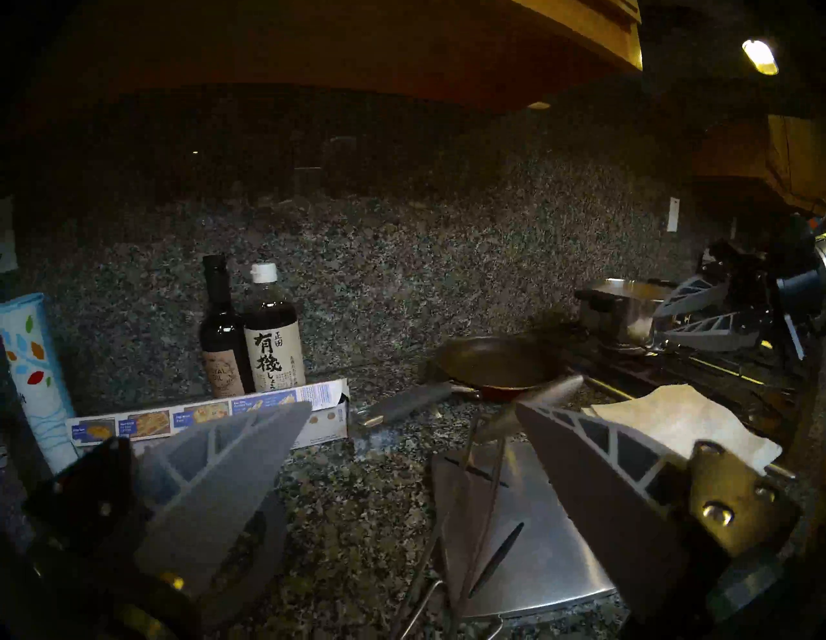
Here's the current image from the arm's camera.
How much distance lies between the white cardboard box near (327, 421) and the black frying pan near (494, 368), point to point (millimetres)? 287mm
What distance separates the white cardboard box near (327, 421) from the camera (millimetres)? 358mm.
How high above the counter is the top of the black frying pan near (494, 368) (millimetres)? Its top is 66mm up.
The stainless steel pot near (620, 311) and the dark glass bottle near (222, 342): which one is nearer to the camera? The dark glass bottle, by the look of it.
